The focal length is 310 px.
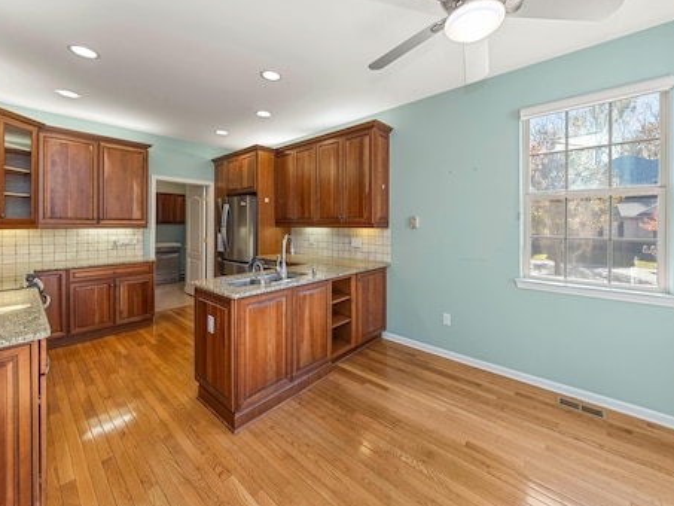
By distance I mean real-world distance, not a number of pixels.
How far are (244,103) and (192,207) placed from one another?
3.02m

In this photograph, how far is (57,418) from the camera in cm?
218

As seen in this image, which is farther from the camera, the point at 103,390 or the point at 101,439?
the point at 103,390

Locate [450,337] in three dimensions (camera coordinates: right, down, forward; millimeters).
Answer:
(1137, 829, 3132)

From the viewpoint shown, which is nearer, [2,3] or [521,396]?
[2,3]

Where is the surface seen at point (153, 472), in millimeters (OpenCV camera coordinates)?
(-995, 1183, 1743)

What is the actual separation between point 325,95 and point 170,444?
3.14 m

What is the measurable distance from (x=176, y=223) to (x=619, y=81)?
301 inches

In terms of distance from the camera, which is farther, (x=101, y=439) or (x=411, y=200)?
(x=411, y=200)

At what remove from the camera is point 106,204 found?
3.72m

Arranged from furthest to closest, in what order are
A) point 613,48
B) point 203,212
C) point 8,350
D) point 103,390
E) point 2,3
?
1. point 203,212
2. point 103,390
3. point 613,48
4. point 2,3
5. point 8,350

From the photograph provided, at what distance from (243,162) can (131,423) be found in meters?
3.28

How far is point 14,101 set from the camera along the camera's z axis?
129 inches

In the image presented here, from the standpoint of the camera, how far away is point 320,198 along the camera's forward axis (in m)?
3.79

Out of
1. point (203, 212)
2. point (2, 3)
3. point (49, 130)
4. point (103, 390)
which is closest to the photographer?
point (2, 3)

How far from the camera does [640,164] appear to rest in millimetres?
2127

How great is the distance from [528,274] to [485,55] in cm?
180

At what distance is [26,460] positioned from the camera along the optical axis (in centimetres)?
130

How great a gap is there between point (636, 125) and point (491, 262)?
55.1 inches

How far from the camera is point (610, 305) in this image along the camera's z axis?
2.27 metres

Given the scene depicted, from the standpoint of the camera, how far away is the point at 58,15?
6.12ft

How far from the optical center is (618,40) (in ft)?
6.90

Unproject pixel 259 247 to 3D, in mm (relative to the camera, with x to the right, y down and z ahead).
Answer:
(-1066, -94, 4247)
